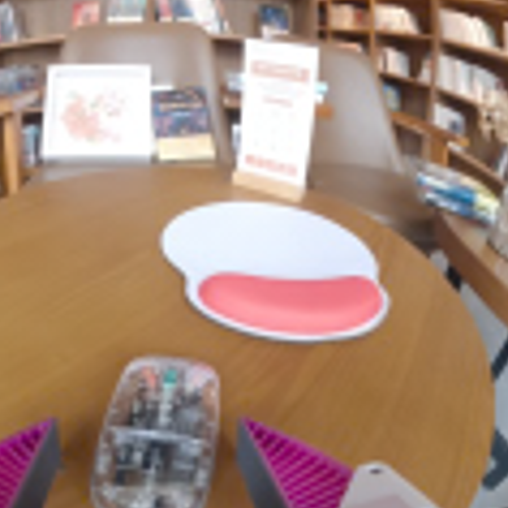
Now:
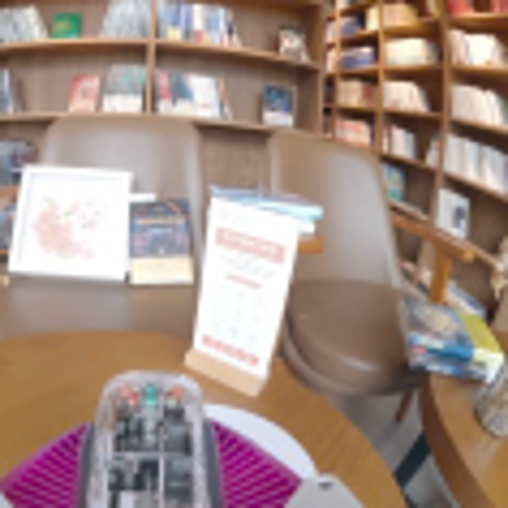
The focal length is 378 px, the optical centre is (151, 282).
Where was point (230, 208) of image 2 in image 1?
[262, 45]
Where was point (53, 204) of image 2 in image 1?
[79, 97]
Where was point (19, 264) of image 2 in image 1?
[51, 150]
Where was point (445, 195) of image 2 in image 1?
[440, 109]
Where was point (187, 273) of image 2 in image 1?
[209, 149]
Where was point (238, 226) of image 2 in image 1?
[270, 57]
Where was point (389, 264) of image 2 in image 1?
[391, 153]
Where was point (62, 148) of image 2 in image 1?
[81, 51]
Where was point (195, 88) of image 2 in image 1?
[195, 7]
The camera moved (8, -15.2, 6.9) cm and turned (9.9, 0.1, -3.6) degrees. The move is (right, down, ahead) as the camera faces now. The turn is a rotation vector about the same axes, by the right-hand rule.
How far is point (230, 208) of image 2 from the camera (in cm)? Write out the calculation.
In image 1: (262, 45)
Lens distortion: too large to triangulate
Depth by eye ≈ 39.4 cm
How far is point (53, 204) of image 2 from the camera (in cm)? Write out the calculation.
In image 1: (79, 97)
Lens distortion: too large to triangulate
Depth by eye ≈ 95.3 cm
